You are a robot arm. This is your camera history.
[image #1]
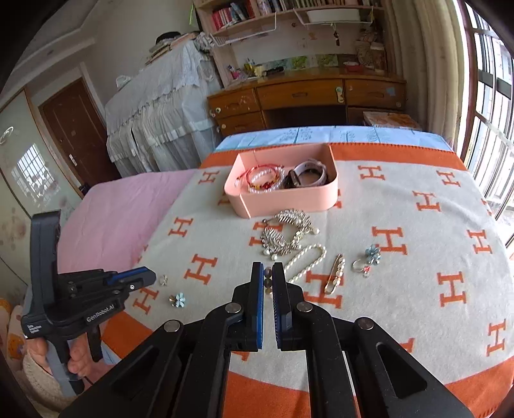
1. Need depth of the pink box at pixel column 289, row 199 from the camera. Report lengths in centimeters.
Depth: 27.6 cm.
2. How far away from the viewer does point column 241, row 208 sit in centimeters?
Looks like 29.9 cm.
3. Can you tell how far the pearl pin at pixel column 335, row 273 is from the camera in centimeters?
It's roughly 21.1 cm from the lens.
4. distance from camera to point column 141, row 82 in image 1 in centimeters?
Its depth is about 114.0 cm.
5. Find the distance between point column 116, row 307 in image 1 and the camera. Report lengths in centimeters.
The depth is 12.1 cm.
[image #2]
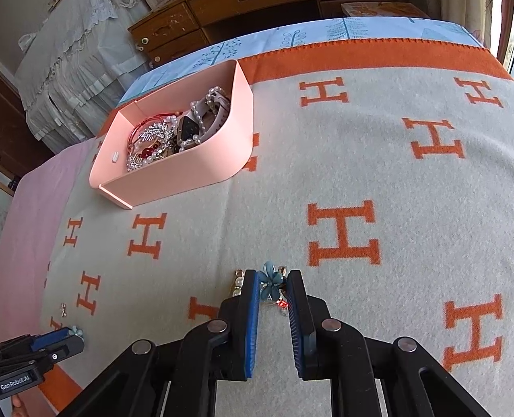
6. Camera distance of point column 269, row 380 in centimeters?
Somewhere near 12.5 cm.
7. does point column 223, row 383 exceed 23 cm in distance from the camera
nope
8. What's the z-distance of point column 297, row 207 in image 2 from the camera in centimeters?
Maybe 17.2 cm.
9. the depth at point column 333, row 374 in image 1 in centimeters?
About 4.1 cm.
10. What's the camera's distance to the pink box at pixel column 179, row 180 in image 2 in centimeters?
Roughly 20.3 cm from the viewpoint.
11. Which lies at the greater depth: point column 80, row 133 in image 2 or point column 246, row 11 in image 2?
Point column 80, row 133 in image 2 lies farther out.
